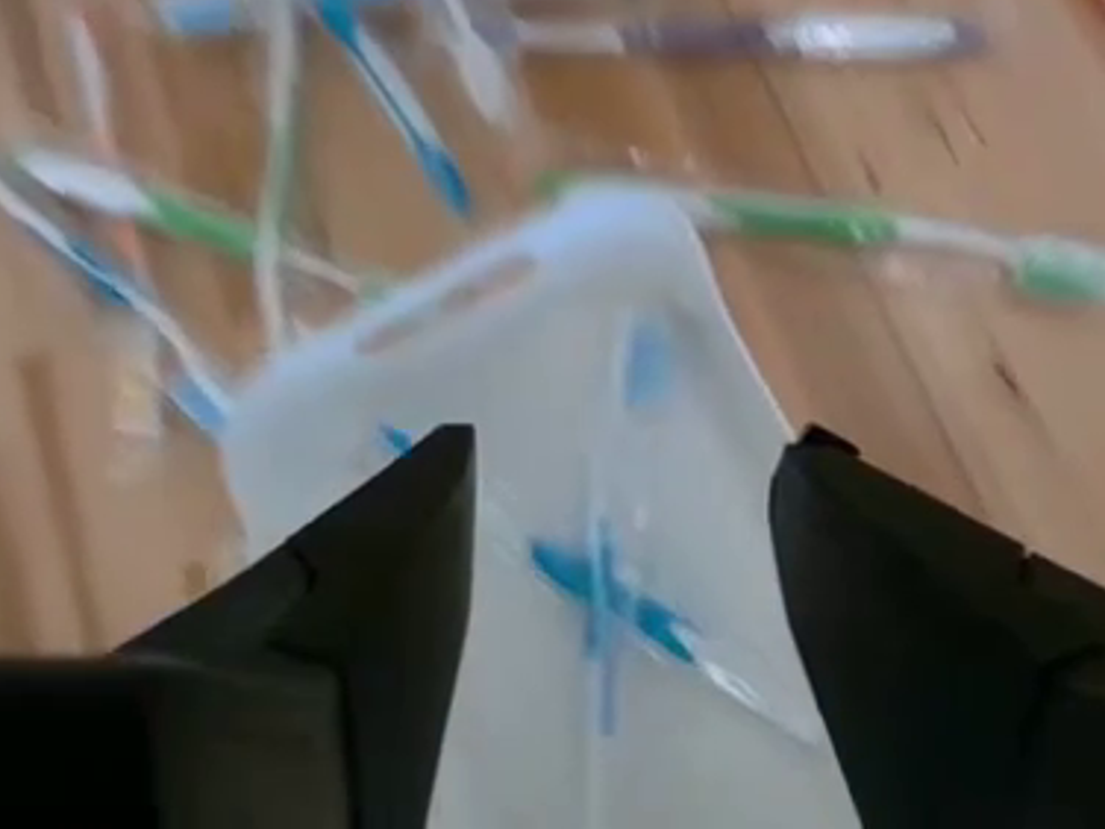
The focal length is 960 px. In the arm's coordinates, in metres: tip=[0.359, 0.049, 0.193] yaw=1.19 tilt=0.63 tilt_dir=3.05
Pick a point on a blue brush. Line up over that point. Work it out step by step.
Blue brush: pixel (609, 589)
Where the gripper would land: (700, 515)
Offset right in the image ≈ -0.028 m
Offset up in the image ≈ -0.022 m
Image right, in the arm's axes = (cos(yaw), sin(yaw)) = (cos(1.19), sin(1.19)) = (0.372, 0.928)
Image up, in the arm's axes = (-sin(yaw), cos(yaw)) = (-0.928, 0.372)
Move = offset right × image right + offset up × image up = -0.028 × (0.372, 0.928) + (-0.022) × (-0.928, 0.372) = (0.010, -0.034) m
Goal = tip + move = (0.359, 0.049) + (0.010, -0.034) = (0.369, 0.015) m
Length of the move = √(0.010² + (-0.034)²) = 0.035 m
Already lined up (within 0.02 m)? 0.035 ≥ 0.02, so no
